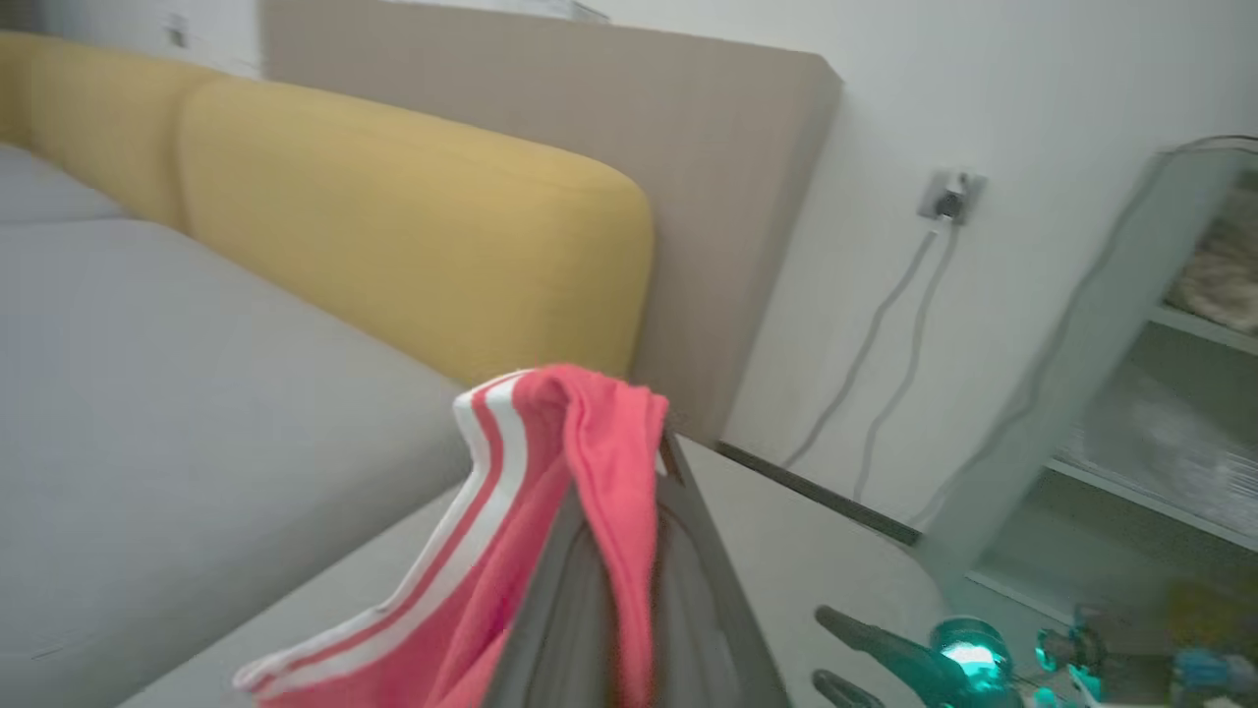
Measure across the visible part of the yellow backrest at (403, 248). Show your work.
Real size ≈ 39.1 cm
Opposite edges: (381, 338), (437, 118)
Apparent size = √((437 − 381)² + (338 − 118)²) = 227 px
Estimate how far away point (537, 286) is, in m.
0.693
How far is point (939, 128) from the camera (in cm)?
85.6
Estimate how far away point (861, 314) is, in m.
1.025
